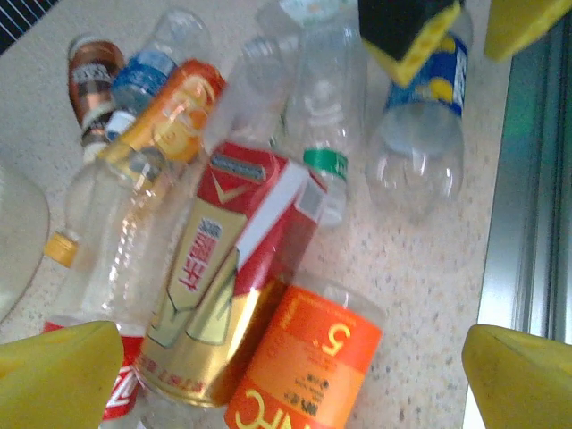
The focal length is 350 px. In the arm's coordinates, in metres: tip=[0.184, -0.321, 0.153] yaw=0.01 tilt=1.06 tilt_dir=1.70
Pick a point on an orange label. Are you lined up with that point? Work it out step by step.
Orange label: pixel (302, 380)
Spot straight below the gripper: (326, 382)
Error right in the image: about -0.011 m
Error up in the image: about 0.000 m
Image right, in the arm's axes = (cos(yaw), sin(yaw)) = (cos(0.01), sin(0.01)) = (1.000, 0.010)
Image up, in the arm's axes = (-sin(yaw), cos(yaw)) = (-0.010, 1.000)
Move = error right * image right + error up * image up = -0.011 * (1.000, 0.010) + 0.000 * (-0.010, 1.000) = (-0.011, 0.000) m
New position = tip + move = (0.184, -0.321) + (-0.011, 0.000) = (0.173, -0.321) m
Length of the move = sqrt((-0.011)^2 + 0.000^2) = 0.011 m
Lined up (within 0.02 m)? 0.011 < 0.02, so yes
